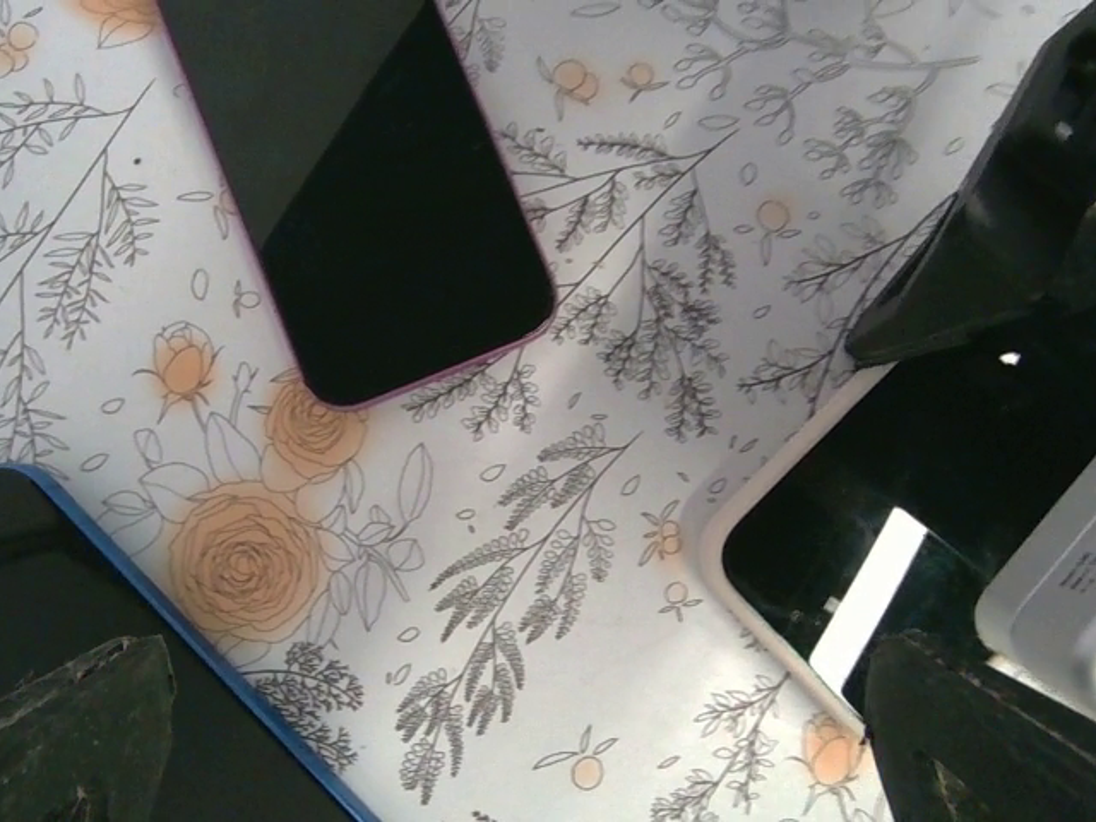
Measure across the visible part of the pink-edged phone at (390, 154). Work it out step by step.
Physical size ≈ 7.0 cm
Edges: (240, 213), (484, 118)
Apparent size = sqrt((484 - 240)^2 + (213 - 118)^2) = 262 px
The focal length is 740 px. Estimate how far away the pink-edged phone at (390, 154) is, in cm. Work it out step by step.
Distance = focal length * physical size / apparent size = 740 * 7.0 / 262 = 19.8 cm
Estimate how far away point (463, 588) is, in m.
0.195
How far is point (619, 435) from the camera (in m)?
0.201
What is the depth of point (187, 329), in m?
0.198
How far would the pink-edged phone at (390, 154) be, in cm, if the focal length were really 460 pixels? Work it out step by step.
Distance = focal length * physical size / apparent size = 460 * 7.0 / 262 = 12.3 cm
